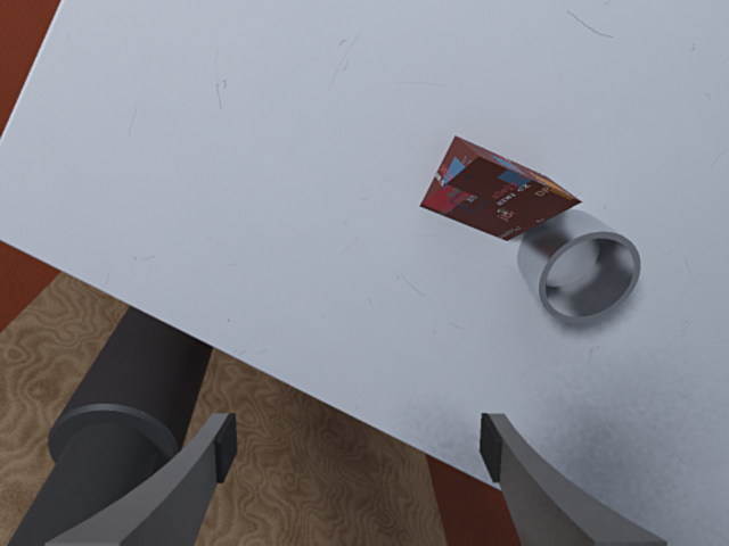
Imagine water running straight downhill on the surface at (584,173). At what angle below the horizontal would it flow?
0°
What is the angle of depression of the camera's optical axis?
62°
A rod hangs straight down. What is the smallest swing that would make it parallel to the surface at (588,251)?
90°
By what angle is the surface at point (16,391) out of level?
90°
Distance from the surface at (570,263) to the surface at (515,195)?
3.6 inches
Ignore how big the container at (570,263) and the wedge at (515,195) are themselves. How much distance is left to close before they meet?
0.3 inches
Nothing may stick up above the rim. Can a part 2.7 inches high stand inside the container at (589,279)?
No
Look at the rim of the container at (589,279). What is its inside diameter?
2.1 inches
